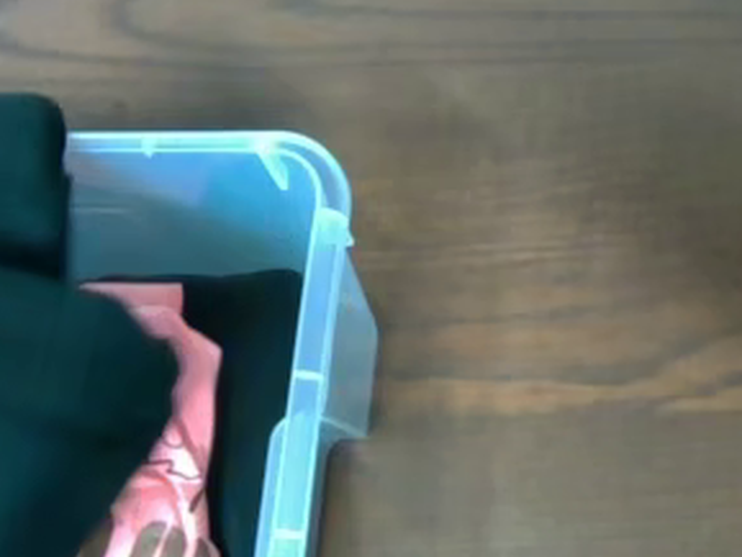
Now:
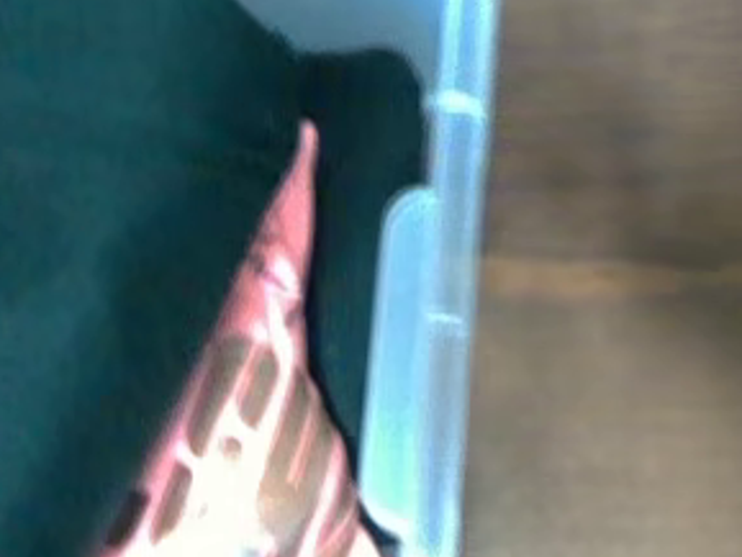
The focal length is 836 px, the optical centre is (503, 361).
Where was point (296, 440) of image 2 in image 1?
out of view
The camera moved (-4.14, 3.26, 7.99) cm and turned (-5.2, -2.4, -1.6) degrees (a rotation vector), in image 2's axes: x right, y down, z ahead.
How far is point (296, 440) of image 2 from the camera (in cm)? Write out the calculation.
Same point in image 1: out of view, so can't triangulate
Depth ≈ 22.5 cm
